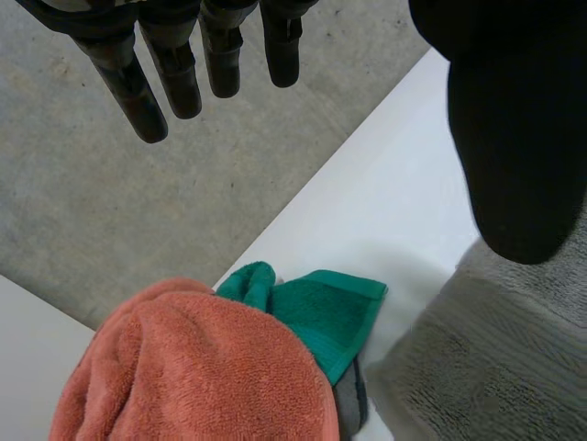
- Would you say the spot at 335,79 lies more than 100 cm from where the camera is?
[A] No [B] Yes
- A
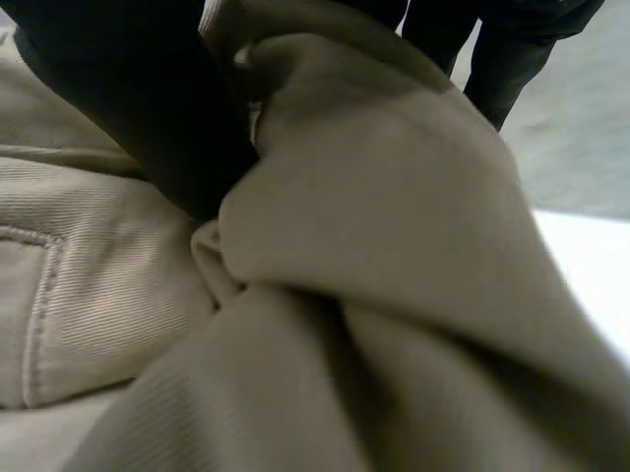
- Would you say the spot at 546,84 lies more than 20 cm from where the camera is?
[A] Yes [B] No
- A
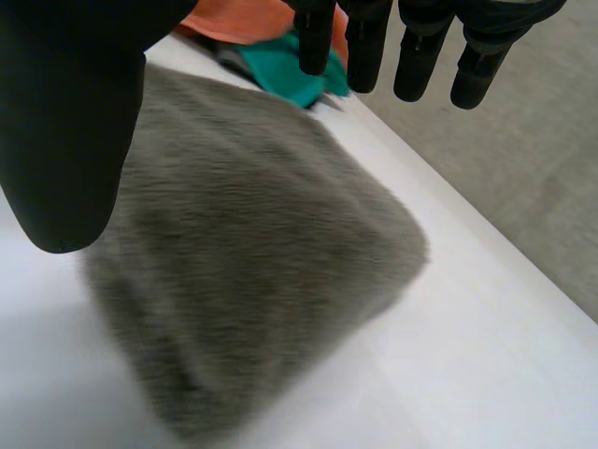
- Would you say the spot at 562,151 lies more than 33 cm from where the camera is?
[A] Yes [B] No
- A
